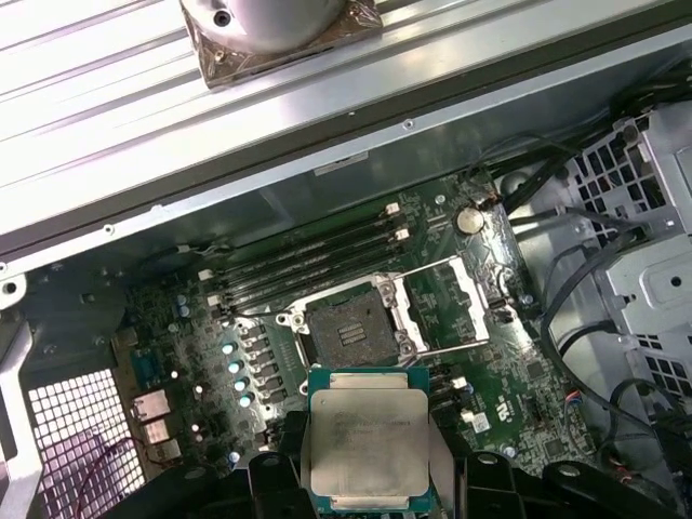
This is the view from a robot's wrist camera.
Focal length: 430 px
farther of the cpu cover seen at (454, 308) and pixel (102, 22): pixel (102, 22)
camera range gap pixel (549, 168) over pixel (60, 263): 0.117 meters
the cpu cover seen at (454, 308)–pixel (60, 263) distance: 0.257 meters
lens-to-pixel (450, 112) distance: 0.186 meters
camera-to-pixel (408, 238) distance: 0.322 meters
pixel (626, 492) depth value: 0.096 meters
sensor-to-pixel (247, 31) distance: 0.338 meters
